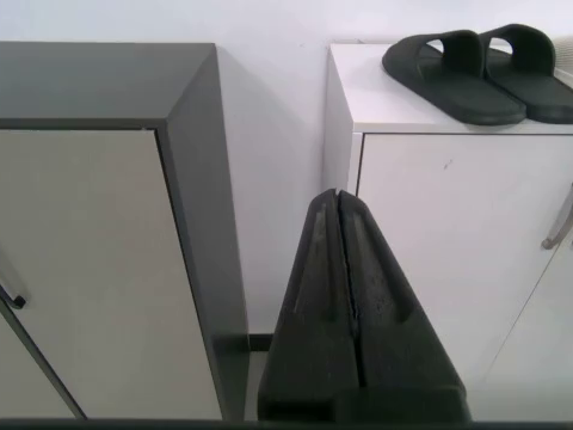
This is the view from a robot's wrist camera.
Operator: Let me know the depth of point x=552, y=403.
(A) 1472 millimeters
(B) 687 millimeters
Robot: (B) 687 millimeters
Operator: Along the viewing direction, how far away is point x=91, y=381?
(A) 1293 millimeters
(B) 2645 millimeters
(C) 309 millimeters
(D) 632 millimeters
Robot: (D) 632 millimeters
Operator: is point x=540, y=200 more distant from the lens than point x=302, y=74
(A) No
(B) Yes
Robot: (A) No
